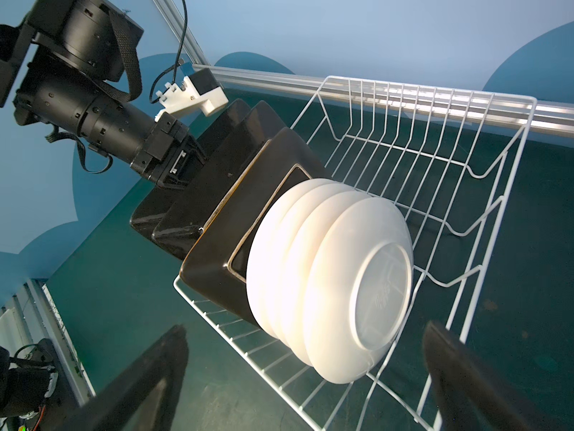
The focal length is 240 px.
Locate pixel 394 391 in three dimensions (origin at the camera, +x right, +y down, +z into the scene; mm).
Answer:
(135, 204, 306)

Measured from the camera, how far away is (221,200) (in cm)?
29.3

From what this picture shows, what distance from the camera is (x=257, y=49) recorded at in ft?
1.99

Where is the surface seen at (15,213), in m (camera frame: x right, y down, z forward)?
(-0.644, -0.006, 0.608)

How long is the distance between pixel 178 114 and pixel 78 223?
2.076 feet

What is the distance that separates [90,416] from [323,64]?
23.58 inches

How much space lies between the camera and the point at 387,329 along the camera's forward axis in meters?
0.28

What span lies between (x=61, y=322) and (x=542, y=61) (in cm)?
98.1

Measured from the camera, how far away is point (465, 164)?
39.1cm

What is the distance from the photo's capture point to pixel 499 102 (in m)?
0.32

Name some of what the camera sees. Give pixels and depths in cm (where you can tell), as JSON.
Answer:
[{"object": "dish rack", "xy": [494, 194]}, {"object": "end round plate", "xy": [363, 291], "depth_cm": 24.4}, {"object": "outermost square plate", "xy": [147, 220], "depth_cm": 29.3}]

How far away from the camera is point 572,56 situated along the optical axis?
283 mm

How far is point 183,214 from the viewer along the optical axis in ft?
0.92

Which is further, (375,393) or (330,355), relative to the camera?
(375,393)

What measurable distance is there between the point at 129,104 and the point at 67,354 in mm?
522

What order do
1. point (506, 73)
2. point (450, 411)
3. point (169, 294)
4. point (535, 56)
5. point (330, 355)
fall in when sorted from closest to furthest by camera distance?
point (450, 411) < point (330, 355) < point (535, 56) < point (506, 73) < point (169, 294)

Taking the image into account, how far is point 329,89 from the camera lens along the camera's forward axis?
0.50 meters

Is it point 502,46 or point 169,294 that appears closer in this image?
point 502,46
